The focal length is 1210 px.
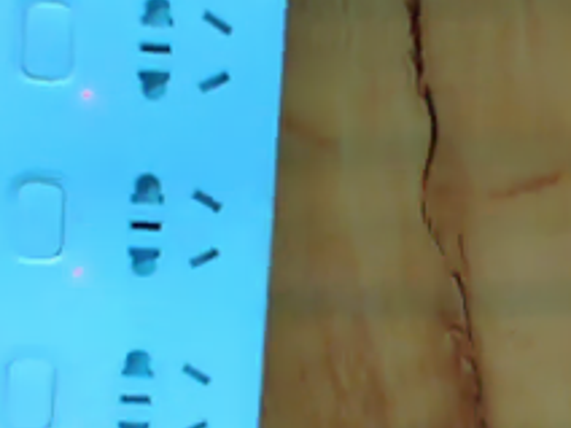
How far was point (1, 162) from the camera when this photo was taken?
0.276m

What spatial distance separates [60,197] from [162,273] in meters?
0.029

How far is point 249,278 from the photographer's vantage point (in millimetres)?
290

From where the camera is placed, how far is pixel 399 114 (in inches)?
13.68

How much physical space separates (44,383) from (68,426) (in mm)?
12

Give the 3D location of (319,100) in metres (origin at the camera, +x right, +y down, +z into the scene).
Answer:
(0.009, -0.032, 0.344)

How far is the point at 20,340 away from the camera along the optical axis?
28.0cm

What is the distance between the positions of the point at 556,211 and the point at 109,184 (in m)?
0.140

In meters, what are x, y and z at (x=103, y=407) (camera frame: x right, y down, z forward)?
(-0.043, 0.045, 0.283)

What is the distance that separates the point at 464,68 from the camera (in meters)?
0.349

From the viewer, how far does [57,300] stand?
0.920 feet

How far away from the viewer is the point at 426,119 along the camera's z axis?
0.348 meters

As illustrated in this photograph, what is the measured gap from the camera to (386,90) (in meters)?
0.347

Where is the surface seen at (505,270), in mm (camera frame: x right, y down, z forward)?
(64, 16, 353)

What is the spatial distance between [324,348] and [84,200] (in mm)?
98

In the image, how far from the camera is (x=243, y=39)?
0.288m

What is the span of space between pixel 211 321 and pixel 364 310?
7.4cm

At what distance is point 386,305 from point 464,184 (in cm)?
4.1
